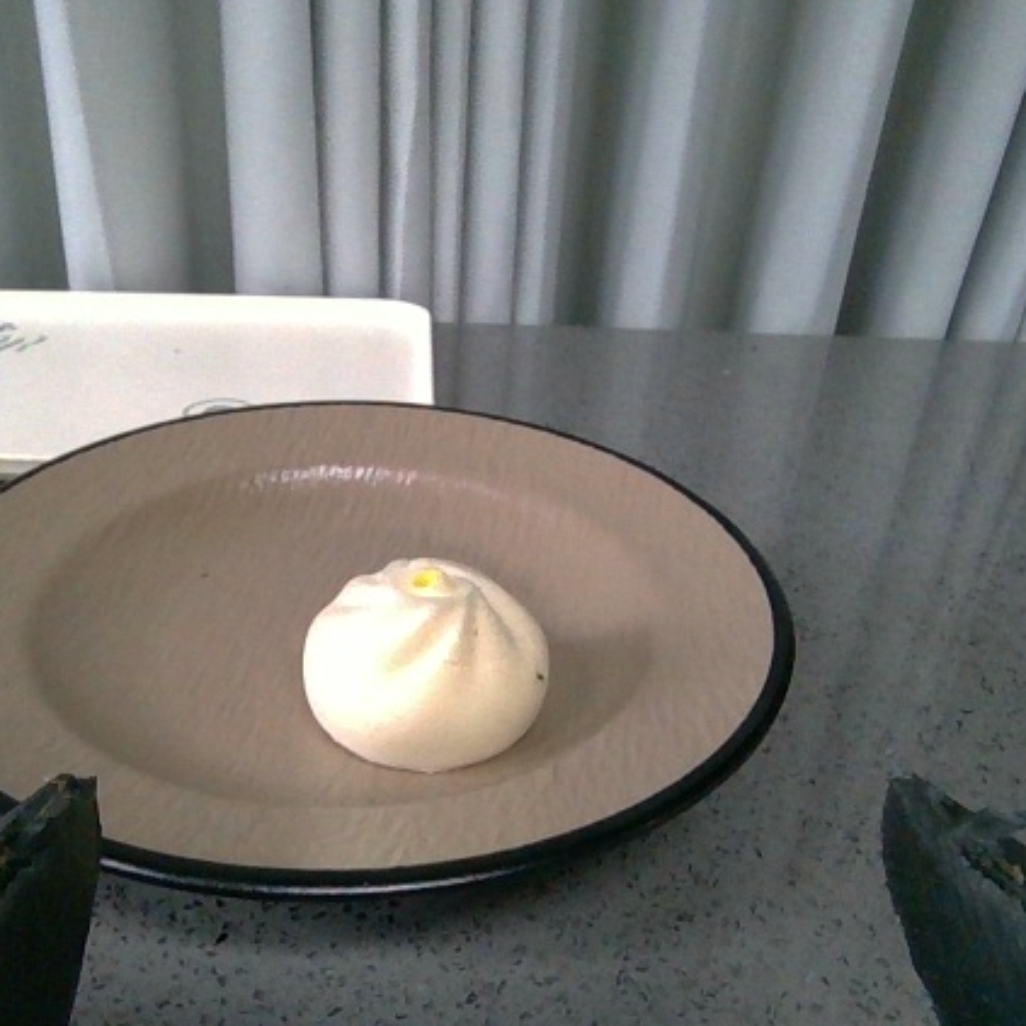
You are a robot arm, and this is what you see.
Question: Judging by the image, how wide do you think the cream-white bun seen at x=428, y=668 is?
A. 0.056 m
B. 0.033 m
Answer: A

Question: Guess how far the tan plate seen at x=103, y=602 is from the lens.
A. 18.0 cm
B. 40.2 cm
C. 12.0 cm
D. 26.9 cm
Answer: D

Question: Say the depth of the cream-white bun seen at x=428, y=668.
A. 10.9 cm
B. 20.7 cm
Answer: B

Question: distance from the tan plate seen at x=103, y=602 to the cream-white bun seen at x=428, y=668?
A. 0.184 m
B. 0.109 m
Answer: B

